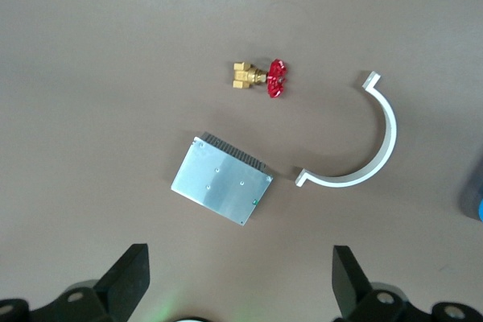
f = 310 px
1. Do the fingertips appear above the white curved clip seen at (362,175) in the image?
No.
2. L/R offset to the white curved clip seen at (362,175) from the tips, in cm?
Looks like 16.4 cm to the right.
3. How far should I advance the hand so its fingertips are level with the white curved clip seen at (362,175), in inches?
It's 12.1 in.
